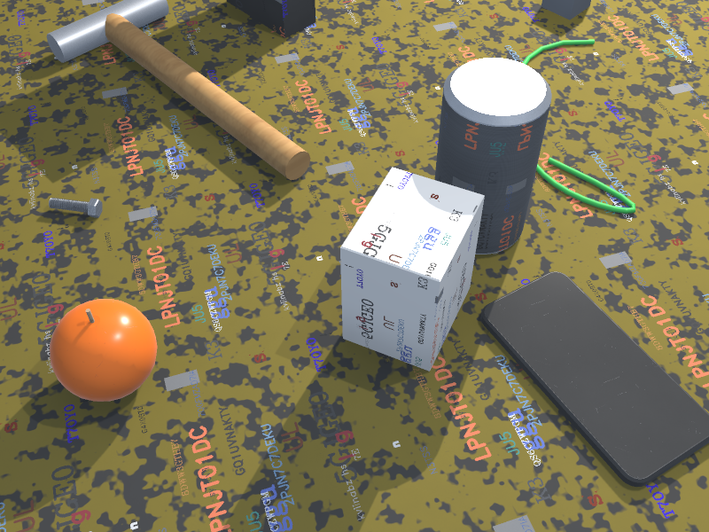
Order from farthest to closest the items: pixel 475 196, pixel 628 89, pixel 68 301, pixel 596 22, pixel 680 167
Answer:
pixel 596 22 > pixel 628 89 > pixel 680 167 > pixel 68 301 > pixel 475 196

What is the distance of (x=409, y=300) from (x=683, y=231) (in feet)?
0.792

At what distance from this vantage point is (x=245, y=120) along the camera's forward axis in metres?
0.626

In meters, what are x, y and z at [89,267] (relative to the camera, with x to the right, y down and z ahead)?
(-0.183, 0.001, 0.562)

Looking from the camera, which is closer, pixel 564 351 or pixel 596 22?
pixel 564 351

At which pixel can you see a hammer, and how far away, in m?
[177,77], 0.666 m

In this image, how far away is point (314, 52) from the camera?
726 mm

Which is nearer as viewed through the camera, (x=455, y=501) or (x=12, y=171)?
(x=455, y=501)

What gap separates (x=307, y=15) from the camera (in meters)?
0.745

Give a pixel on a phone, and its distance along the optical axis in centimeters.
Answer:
[598,378], 49.1 centimeters

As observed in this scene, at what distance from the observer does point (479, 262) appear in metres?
0.563

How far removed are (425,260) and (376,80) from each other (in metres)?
0.298

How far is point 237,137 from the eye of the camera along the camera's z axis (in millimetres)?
632

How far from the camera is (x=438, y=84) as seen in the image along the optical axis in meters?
0.695

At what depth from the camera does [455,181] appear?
52.2 cm

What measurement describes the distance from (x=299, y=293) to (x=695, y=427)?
25.7cm

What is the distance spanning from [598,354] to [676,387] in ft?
0.159

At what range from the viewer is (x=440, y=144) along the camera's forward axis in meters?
0.524

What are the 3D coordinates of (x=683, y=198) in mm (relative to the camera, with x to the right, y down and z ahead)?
(245, -50, 603)
